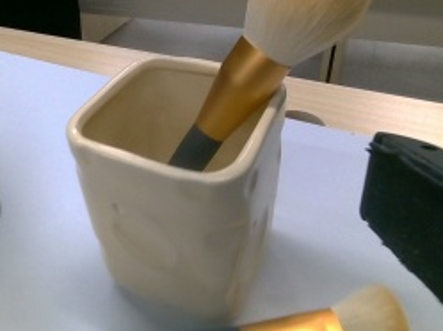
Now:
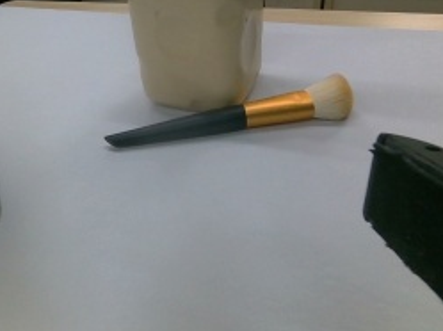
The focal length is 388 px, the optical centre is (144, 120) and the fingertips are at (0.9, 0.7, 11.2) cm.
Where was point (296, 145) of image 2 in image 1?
out of view
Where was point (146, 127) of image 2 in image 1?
out of view
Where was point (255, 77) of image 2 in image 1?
[258, 267]
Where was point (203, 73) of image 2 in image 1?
[187, 294]
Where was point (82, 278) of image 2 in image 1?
out of view
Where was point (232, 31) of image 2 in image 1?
[228, 257]
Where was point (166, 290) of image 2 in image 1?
out of view
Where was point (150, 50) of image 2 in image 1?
[109, 239]
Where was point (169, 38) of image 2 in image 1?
[135, 239]
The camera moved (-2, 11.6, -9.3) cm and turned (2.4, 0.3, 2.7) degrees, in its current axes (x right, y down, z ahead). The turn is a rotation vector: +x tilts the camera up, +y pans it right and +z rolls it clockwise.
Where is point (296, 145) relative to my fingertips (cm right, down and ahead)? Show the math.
Match in image 1: out of view, so can't triangulate
Depth by eye ~ 24.8 cm
Right of the camera = (x - centre x) * depth / focal length = (296 - 144) * 24.8 / 388 = 9.7 cm
Down from the camera = (y - centre y) * depth / focal length = (145 - 120) * 24.8 / 388 = 1.6 cm
Offset = (right, down, depth) - fingertips = (9.7, 1.6, 24.8) - (0.9, 0.7, 11.2) = (8.8, 0.9, 13.6) cm
Between the fingers? no
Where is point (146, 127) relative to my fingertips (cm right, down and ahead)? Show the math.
Match in image 1: out of view, so can't triangulate
Depth by eye ~ 27.2 cm
Right of the camera = (x - centre x) * depth / focal length = (146 - 144) * 27.2 / 388 = 0.1 cm
Down from the camera = (y - centre y) * depth / focal length = (127 - 120) * 27.2 / 388 = 0.5 cm
Offset = (right, down, depth) - fingertips = (0.1, 0.5, 27.2) - (0.9, 0.7, 11.2) = (-0.8, -0.2, 16.0) cm
Between the fingers? no
